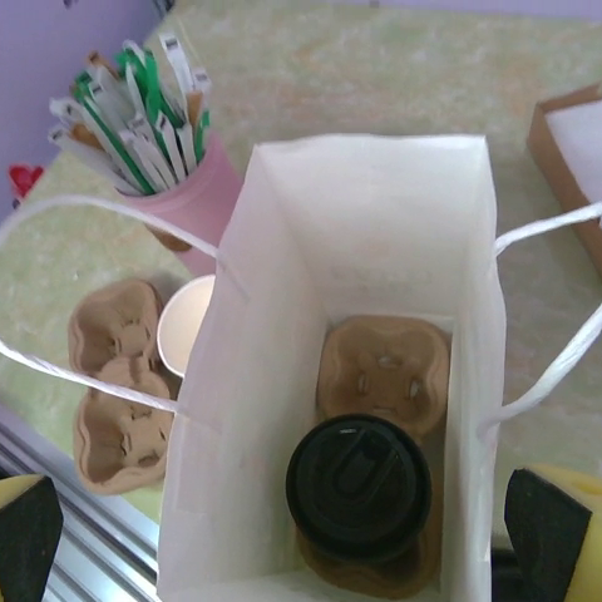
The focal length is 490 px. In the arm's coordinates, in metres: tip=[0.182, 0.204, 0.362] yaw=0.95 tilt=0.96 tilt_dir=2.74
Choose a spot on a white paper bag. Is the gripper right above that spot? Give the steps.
White paper bag: at (358, 240)
Going straight down, the gripper lands at: (399, 538)
Error right in the image ≈ 0.002 m
Error up in the image ≈ 0.172 m
Image right, in the arm's axes = (cos(yaw), sin(yaw)) = (cos(0.95), sin(0.95)) = (0.582, 0.813)
Image up, in the arm's axes = (-sin(yaw), cos(yaw)) = (-0.813, 0.582)
Move = error right × image right + error up × image up = 0.002 × (0.582, 0.813) + 0.172 × (-0.813, 0.582) = (-0.139, 0.102) m
Target = tip + move = (0.182, 0.204) + (-0.139, 0.102) = (0.043, 0.306) m
Distance to move = √((-0.139)² + 0.102²) = 0.172 m
Lined up (within 0.02 m)? 0.172 ≥ 0.02, so no
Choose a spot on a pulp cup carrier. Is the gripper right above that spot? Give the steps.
Pulp cup carrier: at (385, 364)
Going straight down, the gripper lands at: (399, 538)
Error right in the image ≈ -0.005 m
Error up in the image ≈ 0.148 m
Image right, in the arm's axes = (cos(yaw), sin(yaw)) = (cos(0.95), sin(0.95)) = (0.582, 0.813)
Image up, in the arm's axes = (-sin(yaw), cos(yaw)) = (-0.813, 0.582)
Move = error right × image right + error up × image up = -0.005 × (0.582, 0.813) + 0.148 × (-0.813, 0.582) = (-0.123, 0.082) m
Target = tip + move = (0.182, 0.204) + (-0.123, 0.082) = (0.059, 0.286) m
Distance to move = √((-0.123)² + 0.082²) = 0.148 m
Lined up (within 0.02 m)? 0.148 ≥ 0.02, so no
